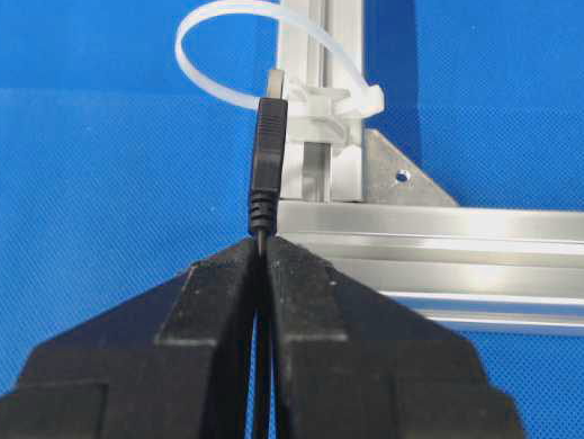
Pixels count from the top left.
Between the point at x=392, y=262 and the point at x=105, y=48, the object deeper in the scene is the point at x=105, y=48.
The point at x=380, y=168 sits 22 centimetres from the camera.
The Euclidean distance from the point at x=42, y=284 to the point at x=230, y=73 measures 10 centimetres.
The estimated depth of the point at x=456, y=169 from the camera is 25 centimetres.
The Euclidean distance from the point at x=380, y=168 to the point at x=392, y=262 measures 3 centimetres.
